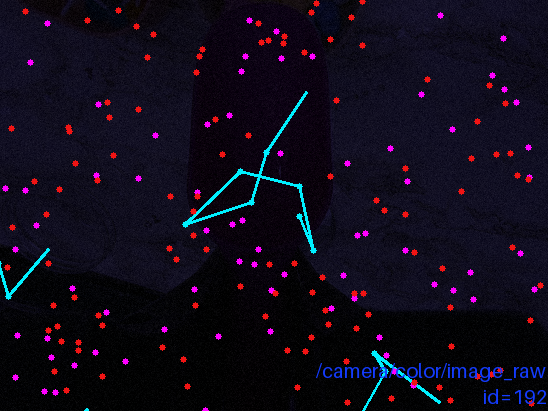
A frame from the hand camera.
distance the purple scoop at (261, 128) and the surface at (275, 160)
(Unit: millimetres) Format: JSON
{"estimate_mm": 17}
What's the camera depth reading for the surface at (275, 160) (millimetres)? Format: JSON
{"estimate_mm": 148}
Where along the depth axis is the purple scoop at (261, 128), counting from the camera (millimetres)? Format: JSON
{"estimate_mm": 154}
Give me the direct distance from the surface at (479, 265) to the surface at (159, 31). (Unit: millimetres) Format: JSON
{"estimate_mm": 350}
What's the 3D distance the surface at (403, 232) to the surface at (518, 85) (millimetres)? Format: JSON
{"estimate_mm": 146}
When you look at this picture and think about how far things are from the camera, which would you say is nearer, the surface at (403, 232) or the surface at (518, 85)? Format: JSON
{"estimate": "surface at (518, 85)"}
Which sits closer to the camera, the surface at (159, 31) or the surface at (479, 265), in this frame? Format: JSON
{"estimate": "surface at (159, 31)"}
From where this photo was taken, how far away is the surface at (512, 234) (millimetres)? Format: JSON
{"estimate_mm": 307}
